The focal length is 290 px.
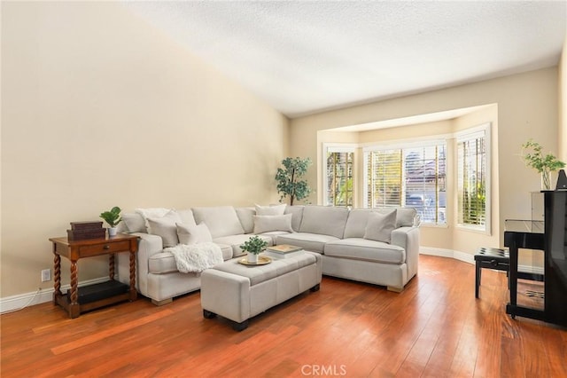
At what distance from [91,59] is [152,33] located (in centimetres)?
99

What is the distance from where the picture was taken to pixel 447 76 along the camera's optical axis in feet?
13.9

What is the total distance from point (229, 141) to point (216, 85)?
0.97m

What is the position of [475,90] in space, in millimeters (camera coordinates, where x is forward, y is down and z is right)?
(4340, -1476, 2866)

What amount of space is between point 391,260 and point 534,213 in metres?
1.92

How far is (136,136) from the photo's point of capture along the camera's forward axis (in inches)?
155

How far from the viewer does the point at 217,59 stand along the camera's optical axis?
468cm

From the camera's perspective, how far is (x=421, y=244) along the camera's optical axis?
5.49 meters

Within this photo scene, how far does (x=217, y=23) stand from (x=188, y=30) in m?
0.53

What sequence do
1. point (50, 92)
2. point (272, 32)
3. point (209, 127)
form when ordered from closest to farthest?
point (50, 92)
point (272, 32)
point (209, 127)

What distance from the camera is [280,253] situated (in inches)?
128

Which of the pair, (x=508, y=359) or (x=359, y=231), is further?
(x=359, y=231)

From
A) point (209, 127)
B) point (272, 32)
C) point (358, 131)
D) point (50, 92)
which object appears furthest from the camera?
point (358, 131)

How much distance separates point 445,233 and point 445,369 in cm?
379

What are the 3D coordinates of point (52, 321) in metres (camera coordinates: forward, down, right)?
(2.68, 1.22, -2.13)

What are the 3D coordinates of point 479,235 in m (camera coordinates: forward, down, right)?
(4.58, 0.73, 3.09)

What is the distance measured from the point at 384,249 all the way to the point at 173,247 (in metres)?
2.50

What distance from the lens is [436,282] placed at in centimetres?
374

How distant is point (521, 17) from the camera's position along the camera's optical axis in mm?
3012

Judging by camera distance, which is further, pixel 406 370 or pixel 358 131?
pixel 358 131

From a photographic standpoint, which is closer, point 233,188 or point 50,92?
point 50,92

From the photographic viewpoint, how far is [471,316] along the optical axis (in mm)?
2732

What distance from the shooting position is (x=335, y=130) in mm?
6148
